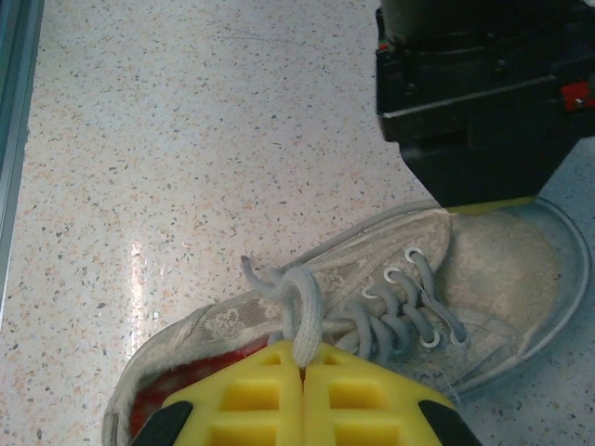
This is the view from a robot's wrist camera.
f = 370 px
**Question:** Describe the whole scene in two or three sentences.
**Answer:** A worn, light grey canvas shoe with grey laces and a red interior lies on a pale speckled surface. A yellow gripper at the bottom of the view is at the laces, with a lace end at the meeting point of its two fingers. A black mechanical part reaches in from the upper right, over the toe end of the shoe.

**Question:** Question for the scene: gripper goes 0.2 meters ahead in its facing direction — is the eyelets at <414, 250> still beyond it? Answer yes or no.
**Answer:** no

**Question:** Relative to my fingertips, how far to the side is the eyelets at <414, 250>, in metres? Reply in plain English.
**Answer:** Something like 0.056 meters right.

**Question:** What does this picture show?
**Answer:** It shows a yellow robot gripper at the laces of a worn grey shoe, with another black mechanical part near the toe.

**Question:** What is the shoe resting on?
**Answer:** The shoe is on a pale, speckled surface.

